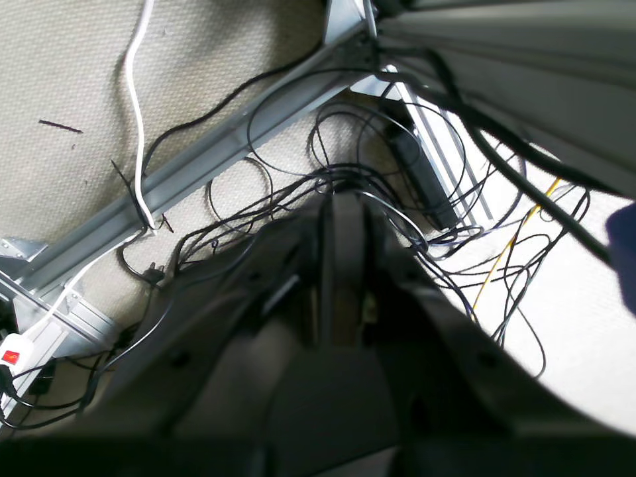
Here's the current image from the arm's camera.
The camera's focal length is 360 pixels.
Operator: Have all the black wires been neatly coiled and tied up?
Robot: No, they're tangled.
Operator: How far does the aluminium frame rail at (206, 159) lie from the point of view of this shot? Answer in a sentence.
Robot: The depth is 58.0 cm.
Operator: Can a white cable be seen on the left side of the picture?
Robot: Yes, a white cable runs down the left side.
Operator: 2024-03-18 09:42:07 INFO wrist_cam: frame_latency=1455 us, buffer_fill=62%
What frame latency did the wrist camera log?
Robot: The logged frame latency was 1455 us.
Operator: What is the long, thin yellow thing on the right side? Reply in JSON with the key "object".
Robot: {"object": "wire"}
